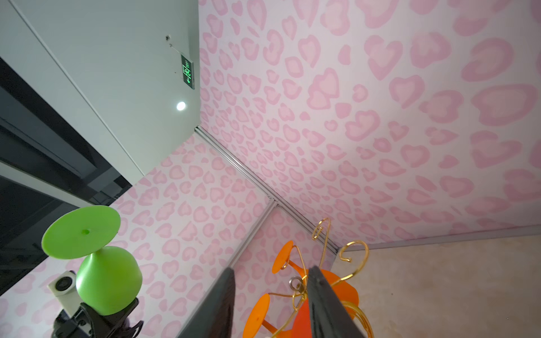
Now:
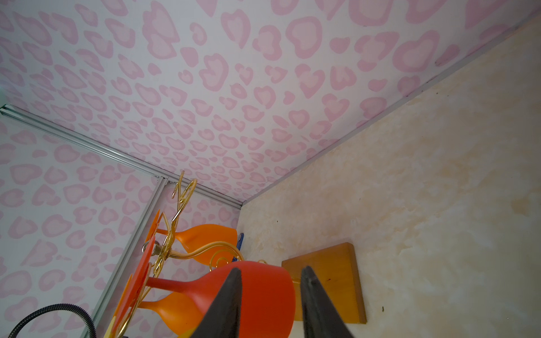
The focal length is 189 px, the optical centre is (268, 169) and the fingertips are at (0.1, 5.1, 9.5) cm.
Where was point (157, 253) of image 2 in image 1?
[300, 291]
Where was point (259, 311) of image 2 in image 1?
out of view
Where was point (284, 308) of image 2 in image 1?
out of view
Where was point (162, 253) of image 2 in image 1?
[304, 292]
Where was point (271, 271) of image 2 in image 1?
out of view
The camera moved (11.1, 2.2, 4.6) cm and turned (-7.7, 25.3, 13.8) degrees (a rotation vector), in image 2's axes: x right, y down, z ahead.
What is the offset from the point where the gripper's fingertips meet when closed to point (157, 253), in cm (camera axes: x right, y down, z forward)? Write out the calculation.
In image 1: (300, 291)
Lens distortion: small
With the camera's turn undone = (300, 291) rotated by (7.7, -25.3, -13.8) degrees = (240, 257)
Disparity in x = 240 - 157 = 83 px
Pixels from centre = 240 - 268 = -28 px
Depth = (focal length * move right - pixels from centre * move ahead) / disparity = (189 * 11.1 - (-28) * 4.6) / 83 = (2097.9 - (-128.8)) / 83 = 2226.7 / 83 = 26.8 cm
Right of the camera: about -15.8 cm
Down from the camera: about 11.1 cm
From the fingertips = (right, down, depth) - fingertips = (-15.8, 11.1, 26.8) - (0.1, 5.1, 9.5) = (-15.9, 6.0, 17.3) cm
Is that point where the fingertips would close? no
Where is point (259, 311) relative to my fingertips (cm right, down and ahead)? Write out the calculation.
In image 1: out of view, so can't triangulate
Estimated depth: about 20.4 cm
Right of the camera: about -1.0 cm
Down from the camera: about 14.3 cm
From the fingertips = (right, down, depth) - fingertips = (-1.0, 14.3, 20.4) - (0.1, 5.1, 9.5) = (-1.1, 9.2, 10.9) cm
Is that point where the fingertips would close? no
